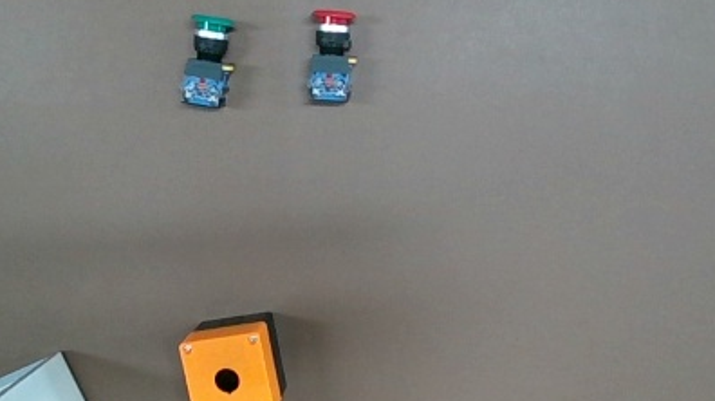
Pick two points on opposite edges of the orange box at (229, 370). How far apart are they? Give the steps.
Real span ~ 8.3 cm
Opposite edges: (186, 377), (281, 363)
Span in pixels = sqrt((281 - 186)**2 + (377 - 363)**2) = 96 px
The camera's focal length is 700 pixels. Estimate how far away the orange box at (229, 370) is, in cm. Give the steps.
Depth = focal length * real span / span in pixels = 700 * 8.3 / 96 = 60.5 cm
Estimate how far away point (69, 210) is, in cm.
65.7
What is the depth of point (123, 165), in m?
0.649
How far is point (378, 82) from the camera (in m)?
0.629
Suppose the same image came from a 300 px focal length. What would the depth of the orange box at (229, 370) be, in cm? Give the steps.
Depth = focal length * real span / span in pixels = 300 * 8.3 / 96 = 25.9 cm
